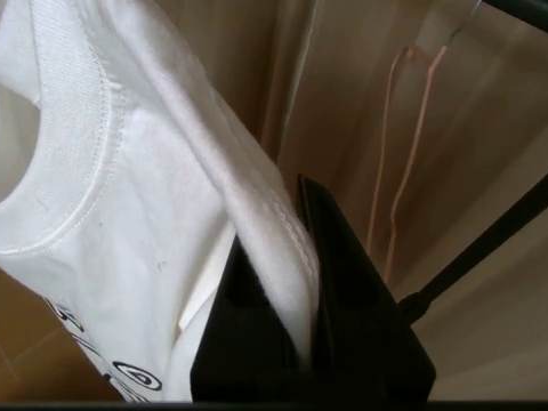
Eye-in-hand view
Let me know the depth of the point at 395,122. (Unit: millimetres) 641
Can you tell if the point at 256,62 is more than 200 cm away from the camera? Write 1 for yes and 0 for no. 0
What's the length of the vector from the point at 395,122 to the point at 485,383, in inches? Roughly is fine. 24
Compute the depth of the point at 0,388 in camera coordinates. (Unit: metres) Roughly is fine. 0.96
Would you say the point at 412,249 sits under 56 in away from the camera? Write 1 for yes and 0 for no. 1
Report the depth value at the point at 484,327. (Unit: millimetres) 734
